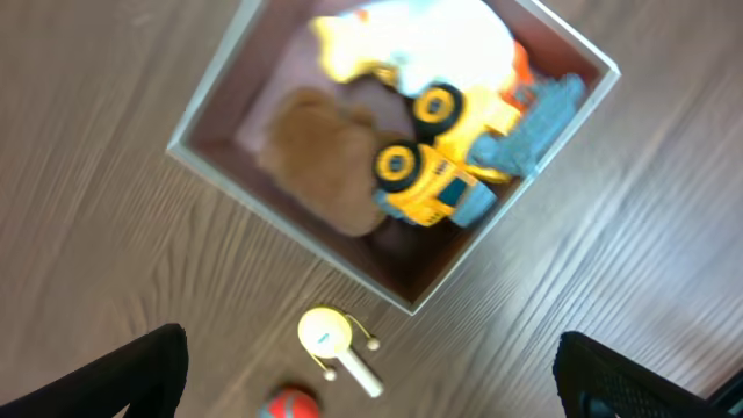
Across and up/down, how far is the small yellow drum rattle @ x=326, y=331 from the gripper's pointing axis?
Left by 4.3 cm, down by 18.2 cm.

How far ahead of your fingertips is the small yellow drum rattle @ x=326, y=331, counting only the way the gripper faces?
About 19.3 cm.

